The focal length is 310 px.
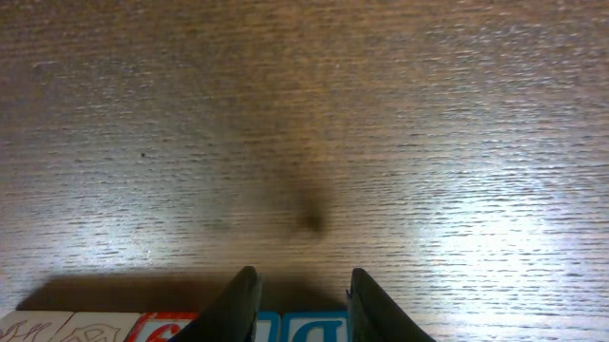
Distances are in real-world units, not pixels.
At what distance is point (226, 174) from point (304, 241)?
0.04m

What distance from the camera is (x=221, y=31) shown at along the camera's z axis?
0.08 metres

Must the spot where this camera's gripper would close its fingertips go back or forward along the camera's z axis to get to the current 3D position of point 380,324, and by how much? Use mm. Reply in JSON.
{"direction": "back", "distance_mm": 33}

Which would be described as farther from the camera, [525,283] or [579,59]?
[525,283]

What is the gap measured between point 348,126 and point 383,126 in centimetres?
1.0

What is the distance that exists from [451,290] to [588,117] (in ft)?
0.23

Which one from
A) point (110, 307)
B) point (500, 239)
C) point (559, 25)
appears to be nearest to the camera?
point (559, 25)

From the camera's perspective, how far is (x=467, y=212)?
10.1cm

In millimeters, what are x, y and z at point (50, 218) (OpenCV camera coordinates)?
(-93, 18, 113)

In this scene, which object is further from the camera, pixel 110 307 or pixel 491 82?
pixel 110 307

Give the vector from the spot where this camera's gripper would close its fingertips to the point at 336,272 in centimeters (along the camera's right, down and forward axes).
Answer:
(1.3, 0.3, 2.0)

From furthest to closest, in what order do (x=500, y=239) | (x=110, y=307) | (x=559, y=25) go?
(x=110, y=307) > (x=500, y=239) > (x=559, y=25)

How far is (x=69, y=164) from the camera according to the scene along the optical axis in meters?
0.10

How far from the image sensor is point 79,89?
3.63 inches

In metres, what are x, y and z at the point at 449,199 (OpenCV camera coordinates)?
(0.048, 0.009, 0.099)

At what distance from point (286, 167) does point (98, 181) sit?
6.6cm

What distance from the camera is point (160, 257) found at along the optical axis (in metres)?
0.12

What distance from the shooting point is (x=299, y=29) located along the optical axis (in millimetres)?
81

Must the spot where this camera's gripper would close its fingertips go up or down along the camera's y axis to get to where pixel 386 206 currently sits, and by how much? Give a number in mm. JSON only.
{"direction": "up", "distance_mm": 23}

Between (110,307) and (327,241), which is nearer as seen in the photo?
(327,241)

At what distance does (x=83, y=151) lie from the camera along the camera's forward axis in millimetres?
101

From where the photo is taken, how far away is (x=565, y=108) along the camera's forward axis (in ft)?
0.28

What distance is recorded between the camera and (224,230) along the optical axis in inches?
4.35

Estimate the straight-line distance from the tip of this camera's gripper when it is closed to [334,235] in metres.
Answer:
0.02

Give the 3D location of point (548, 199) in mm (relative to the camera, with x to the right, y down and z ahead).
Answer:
(78, 9, 97)

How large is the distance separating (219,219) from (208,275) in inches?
1.07
